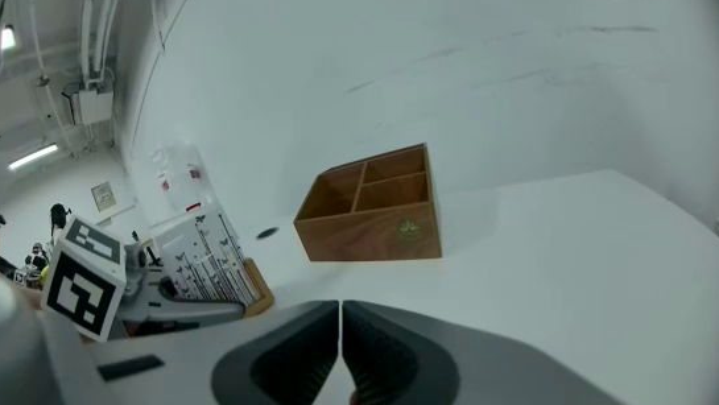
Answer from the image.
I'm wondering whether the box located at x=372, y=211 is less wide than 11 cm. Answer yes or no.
No.
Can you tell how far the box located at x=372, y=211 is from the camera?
Approximately 23.0 cm.
